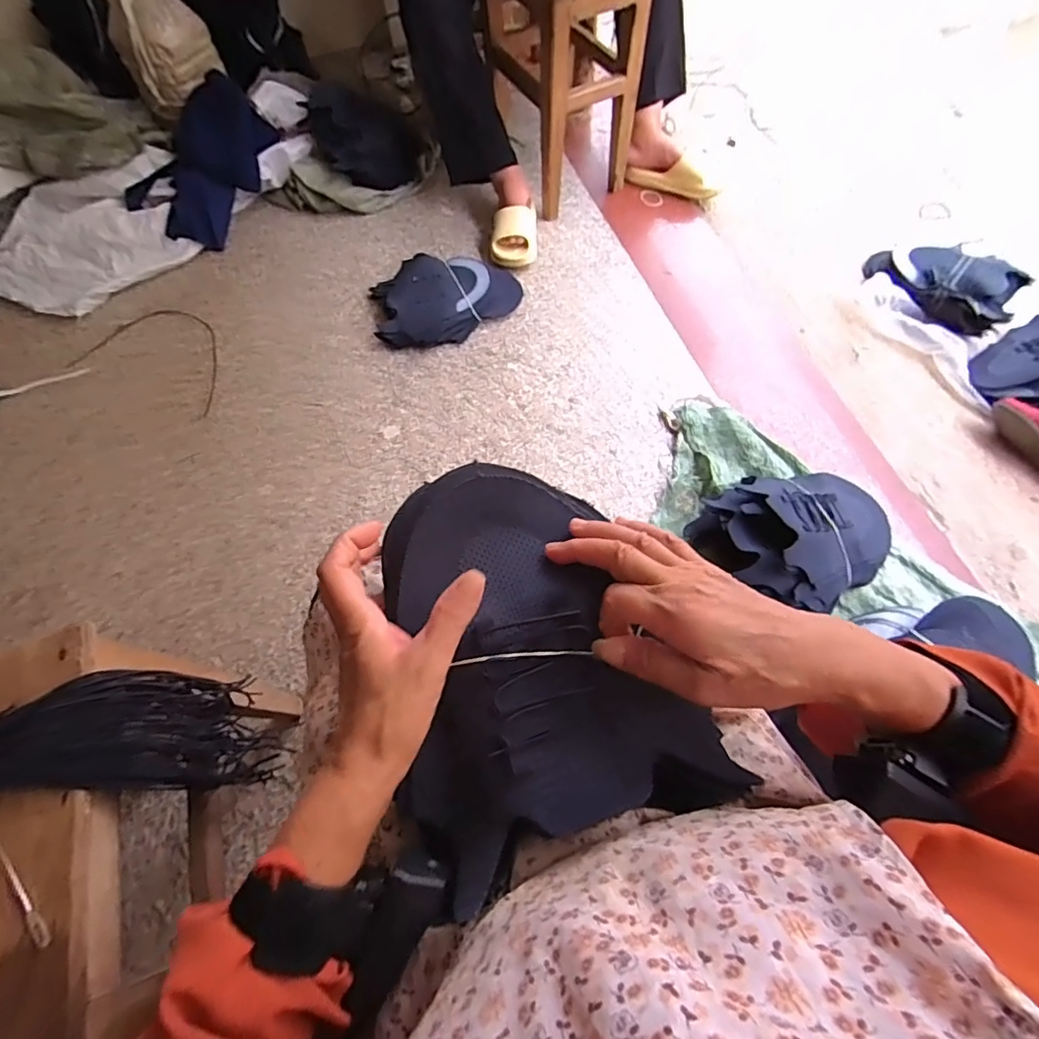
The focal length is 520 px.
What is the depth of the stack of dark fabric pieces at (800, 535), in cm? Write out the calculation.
Edge pixels: (683, 537), (892, 537)
Physical size ≈ 33.3 cm
Size in the image = 892 - 683 = 209 px
Distance = focal length × physical size / size in the image = 520 × 33.3 / 209 = 82.9 cm
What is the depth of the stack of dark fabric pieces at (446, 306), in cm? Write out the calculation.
Edge pixels: (378, 310), (523, 290)
Physical size ≈ 31.3 cm
Size in the image = √((523 - 378)² + (310 - 290)²) = 146 px
Distance = focal length × physical size / size in the image = 520 × 31.3 / 146 = 111.5 cm
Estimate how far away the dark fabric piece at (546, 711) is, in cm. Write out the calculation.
Edge pixels: (435, 478), (597, 825)
Physical size ≈ 24.7 cm
Size in the image = √((597 - 435)² + (825 - 478)²) = 383 px
Distance = focal length × physical size / size in the image = 520 × 24.7 / 383 = 33.5 cm
